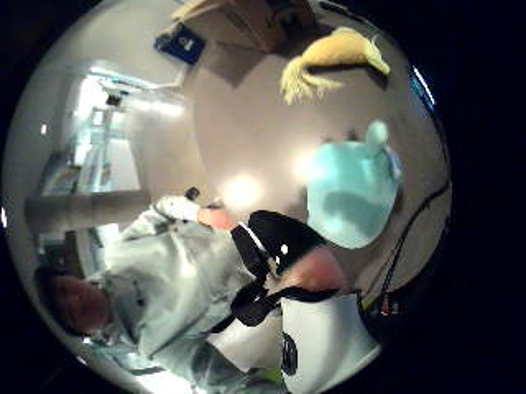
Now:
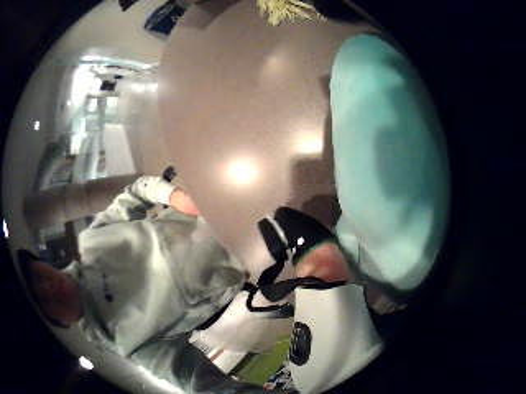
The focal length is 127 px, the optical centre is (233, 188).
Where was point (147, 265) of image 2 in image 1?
[176, 272]
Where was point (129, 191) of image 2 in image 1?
[154, 209]
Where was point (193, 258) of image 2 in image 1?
[217, 263]
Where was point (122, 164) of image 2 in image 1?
[127, 180]
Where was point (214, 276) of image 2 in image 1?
[231, 279]
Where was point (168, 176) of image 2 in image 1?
[191, 196]
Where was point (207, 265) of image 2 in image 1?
[226, 270]
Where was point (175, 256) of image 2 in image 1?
[200, 264]
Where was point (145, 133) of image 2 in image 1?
[152, 152]
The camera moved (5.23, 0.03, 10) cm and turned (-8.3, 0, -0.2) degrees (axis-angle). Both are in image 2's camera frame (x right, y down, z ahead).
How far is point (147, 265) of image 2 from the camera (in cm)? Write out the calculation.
In image 1: (176, 272)
Lens distortion: too large to triangulate
Depth by eye ≈ 24.7 cm
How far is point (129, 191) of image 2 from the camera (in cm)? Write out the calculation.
In image 1: (154, 209)
Lens distortion: too large to triangulate
Depth by eye ≈ 39.6 cm
